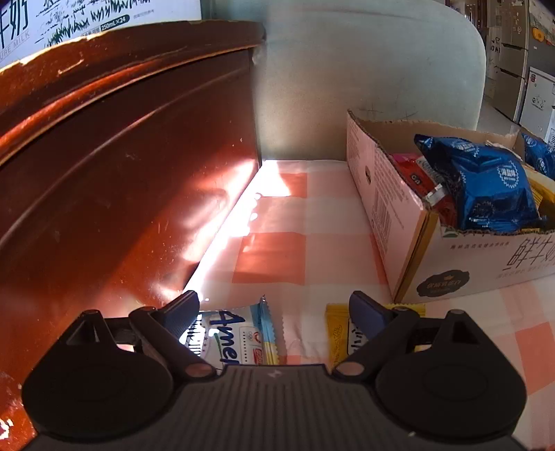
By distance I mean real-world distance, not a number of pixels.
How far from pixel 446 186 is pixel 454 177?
3.5 centimetres

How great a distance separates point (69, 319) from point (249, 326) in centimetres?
10.3

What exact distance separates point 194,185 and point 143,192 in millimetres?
59

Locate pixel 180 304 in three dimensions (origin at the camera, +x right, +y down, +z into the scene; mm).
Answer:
(-46, 35, 119)

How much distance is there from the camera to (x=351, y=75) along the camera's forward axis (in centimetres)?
25.3

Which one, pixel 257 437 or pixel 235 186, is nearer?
pixel 257 437

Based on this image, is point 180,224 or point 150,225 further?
point 180,224

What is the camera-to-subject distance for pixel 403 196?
5.13 inches

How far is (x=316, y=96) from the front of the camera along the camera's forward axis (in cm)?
28.3

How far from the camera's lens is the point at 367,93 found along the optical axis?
263 mm

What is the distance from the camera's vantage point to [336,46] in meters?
0.234

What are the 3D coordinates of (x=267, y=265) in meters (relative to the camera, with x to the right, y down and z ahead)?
(-0.005, 0.025, 0.203)

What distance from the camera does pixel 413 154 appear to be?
0.720ft

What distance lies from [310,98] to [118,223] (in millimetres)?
265

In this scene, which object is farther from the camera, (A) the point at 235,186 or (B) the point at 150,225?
(A) the point at 235,186

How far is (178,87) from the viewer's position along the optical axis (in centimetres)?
14.3

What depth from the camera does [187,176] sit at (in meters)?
0.182

